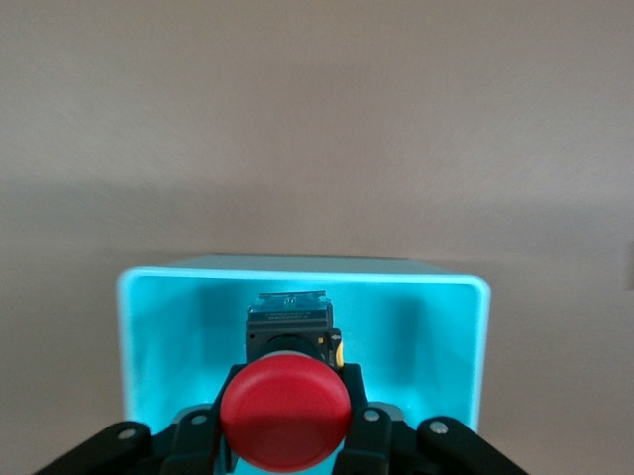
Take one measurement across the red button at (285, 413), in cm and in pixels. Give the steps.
Real size: about 3.7 cm
Edge pixels: (221, 413), (351, 413)
Size in the image = 351 - 221 = 130 px
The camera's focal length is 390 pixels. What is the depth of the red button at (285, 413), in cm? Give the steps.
Depth = focal length * real size / size in the image = 390 * 3.7 / 130 = 11.1 cm
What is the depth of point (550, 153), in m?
0.210
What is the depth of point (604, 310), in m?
0.223
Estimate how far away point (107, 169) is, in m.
0.210
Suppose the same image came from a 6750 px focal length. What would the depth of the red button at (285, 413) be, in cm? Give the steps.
Depth = focal length * real size / size in the image = 6750 * 3.7 / 130 = 192.1 cm
